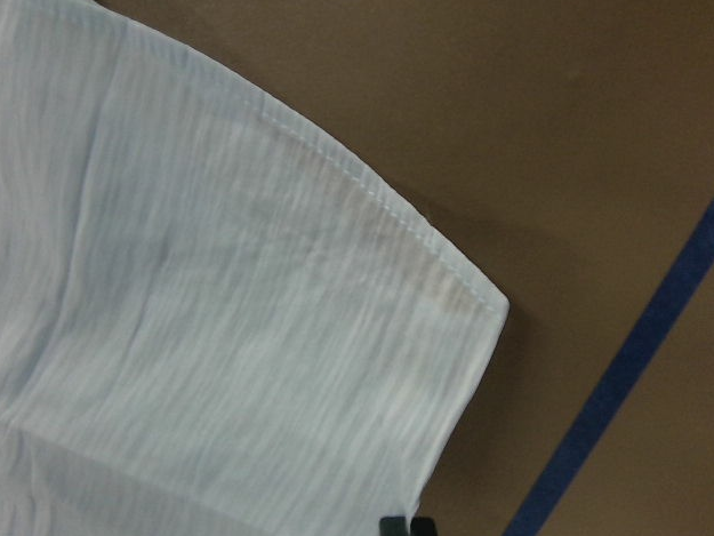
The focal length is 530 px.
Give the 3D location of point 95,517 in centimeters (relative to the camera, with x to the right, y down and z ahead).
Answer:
(-10.5, 10.0, 21.3)

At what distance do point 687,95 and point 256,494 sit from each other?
19.7cm

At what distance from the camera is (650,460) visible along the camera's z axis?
6.97 inches

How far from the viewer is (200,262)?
0.195 metres

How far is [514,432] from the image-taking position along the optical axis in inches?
7.22

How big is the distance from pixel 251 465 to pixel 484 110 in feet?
0.494

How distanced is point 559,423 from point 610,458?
0.069ft

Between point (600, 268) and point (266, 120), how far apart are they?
12.1cm

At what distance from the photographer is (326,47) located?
6.83 inches

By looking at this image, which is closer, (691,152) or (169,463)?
(691,152)

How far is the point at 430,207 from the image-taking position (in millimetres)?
175

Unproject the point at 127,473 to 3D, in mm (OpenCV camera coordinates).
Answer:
(-89, 80, 206)

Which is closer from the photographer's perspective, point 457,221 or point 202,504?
point 457,221

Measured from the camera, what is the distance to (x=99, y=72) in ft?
0.617

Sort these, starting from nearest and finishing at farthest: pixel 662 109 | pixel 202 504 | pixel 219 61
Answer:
1. pixel 662 109
2. pixel 219 61
3. pixel 202 504

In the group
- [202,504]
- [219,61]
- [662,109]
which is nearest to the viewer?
[662,109]

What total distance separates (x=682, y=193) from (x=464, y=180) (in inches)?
2.62

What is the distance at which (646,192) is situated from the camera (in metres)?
0.164

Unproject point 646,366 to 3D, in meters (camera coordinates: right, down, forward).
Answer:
(0.095, 0.032, 0.172)

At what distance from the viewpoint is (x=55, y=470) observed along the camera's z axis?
21.1 cm

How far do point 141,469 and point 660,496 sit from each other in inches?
7.41

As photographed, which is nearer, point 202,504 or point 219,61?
point 219,61

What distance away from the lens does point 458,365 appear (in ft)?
0.582
